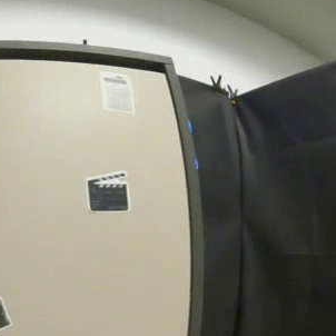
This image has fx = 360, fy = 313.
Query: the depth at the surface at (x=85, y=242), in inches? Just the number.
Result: 13.3
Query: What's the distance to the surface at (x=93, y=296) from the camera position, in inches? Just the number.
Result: 12.8
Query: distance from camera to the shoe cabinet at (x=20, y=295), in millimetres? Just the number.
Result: 293
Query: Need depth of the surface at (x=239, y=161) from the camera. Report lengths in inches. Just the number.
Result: 50.2
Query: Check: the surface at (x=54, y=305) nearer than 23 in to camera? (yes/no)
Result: yes
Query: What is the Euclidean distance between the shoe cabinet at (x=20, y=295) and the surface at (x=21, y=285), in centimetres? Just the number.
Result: 1.1
